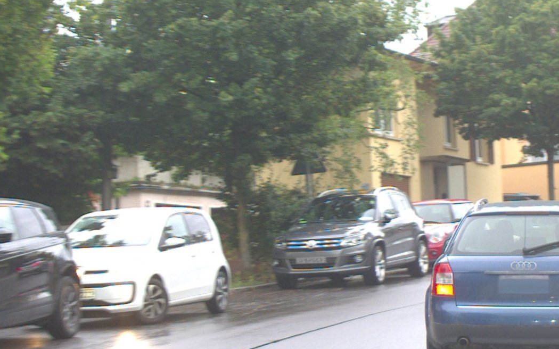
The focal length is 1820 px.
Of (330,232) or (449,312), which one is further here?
(330,232)

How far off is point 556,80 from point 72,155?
23172 mm

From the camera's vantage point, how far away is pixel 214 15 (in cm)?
3204

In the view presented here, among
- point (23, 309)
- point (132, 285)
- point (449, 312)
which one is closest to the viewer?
point (449, 312)

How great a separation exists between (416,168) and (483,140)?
8978 millimetres

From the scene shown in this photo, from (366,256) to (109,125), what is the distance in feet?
16.7

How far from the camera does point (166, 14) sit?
31352 millimetres

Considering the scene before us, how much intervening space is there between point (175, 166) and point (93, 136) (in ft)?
5.64

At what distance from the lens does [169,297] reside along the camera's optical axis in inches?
887

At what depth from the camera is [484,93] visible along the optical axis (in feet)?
184

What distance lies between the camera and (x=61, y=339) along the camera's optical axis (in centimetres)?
1992

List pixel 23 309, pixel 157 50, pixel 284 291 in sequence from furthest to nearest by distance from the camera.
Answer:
1. pixel 157 50
2. pixel 284 291
3. pixel 23 309

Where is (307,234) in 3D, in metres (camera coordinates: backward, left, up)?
(-30.81, -0.47, -1.01)

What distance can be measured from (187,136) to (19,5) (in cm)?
1325

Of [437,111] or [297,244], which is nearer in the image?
[297,244]

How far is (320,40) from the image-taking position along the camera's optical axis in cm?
3205

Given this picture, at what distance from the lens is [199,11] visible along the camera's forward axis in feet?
106

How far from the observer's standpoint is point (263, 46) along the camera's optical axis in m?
33.7

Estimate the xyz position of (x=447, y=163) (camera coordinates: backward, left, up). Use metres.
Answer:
(-56.58, -5.21, 0.36)

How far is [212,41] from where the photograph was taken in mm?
31216

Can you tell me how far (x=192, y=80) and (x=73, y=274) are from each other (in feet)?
38.9

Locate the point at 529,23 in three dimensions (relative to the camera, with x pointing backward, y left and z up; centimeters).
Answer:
(-5349, -730, 440)
